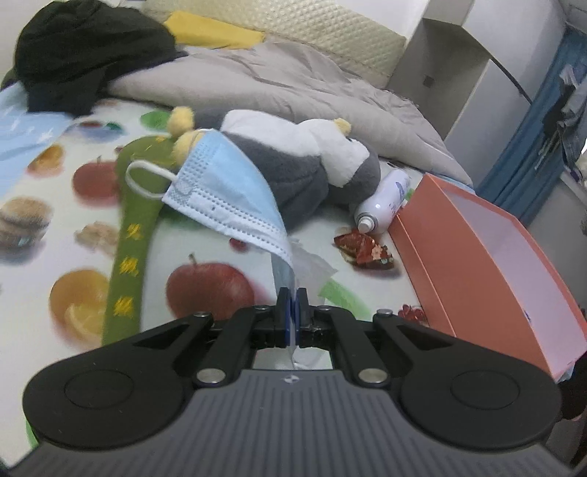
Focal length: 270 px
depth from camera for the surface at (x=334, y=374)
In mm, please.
approximately 61 mm
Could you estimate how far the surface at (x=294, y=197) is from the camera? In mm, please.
approximately 335 mm
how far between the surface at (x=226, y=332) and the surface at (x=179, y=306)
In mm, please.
approximately 165 mm
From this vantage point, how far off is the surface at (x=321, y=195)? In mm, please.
approximately 367 mm
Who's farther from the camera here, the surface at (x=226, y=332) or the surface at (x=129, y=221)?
the surface at (x=129, y=221)
